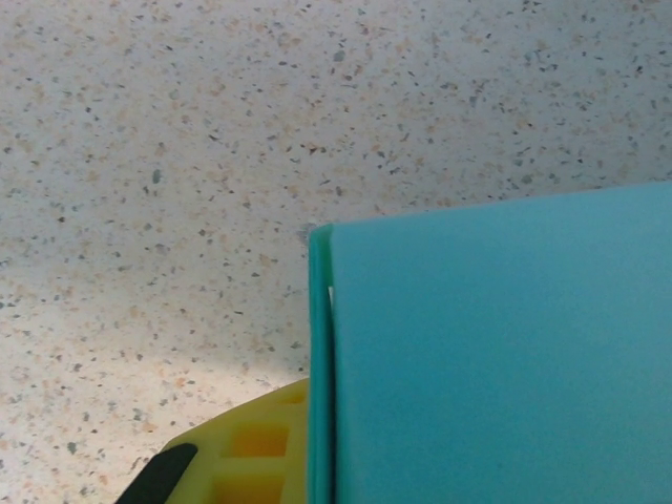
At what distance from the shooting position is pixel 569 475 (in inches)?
1.79

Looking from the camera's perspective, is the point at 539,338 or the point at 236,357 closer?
the point at 539,338

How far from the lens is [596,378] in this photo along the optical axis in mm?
48

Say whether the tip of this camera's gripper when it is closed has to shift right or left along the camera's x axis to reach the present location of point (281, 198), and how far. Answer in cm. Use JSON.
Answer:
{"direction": "left", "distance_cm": 2.2}

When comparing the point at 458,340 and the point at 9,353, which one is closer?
the point at 458,340

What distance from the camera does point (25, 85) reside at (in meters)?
0.167

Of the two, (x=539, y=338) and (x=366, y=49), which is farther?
(x=366, y=49)

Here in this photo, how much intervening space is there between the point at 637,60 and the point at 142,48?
193mm

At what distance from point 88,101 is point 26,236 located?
0.059 metres

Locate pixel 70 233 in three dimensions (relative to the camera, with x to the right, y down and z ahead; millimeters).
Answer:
(-104, -7, 158)

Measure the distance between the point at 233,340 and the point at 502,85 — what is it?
13.9cm

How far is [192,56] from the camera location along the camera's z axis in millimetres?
164

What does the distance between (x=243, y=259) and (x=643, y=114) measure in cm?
15.7

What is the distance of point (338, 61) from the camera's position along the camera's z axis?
0.159m

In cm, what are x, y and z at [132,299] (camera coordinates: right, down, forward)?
(-7.7, 1.8, 15.4)

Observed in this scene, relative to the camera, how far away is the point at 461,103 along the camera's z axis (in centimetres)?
15.4

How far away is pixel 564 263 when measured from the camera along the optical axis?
53mm

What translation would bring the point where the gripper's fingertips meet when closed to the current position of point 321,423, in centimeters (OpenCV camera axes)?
(-0.3, -1.1, -3.7)

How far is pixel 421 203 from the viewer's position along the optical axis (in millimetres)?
151

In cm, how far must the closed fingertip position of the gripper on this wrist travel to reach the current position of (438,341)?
4.9

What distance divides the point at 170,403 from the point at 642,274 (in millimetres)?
148

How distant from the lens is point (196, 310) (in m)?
0.152

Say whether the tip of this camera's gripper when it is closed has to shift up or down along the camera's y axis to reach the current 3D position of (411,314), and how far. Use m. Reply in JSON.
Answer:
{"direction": "up", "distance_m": 0.026}

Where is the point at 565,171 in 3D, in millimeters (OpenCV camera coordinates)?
(84, -29, 149)

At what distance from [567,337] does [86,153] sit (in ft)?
0.580
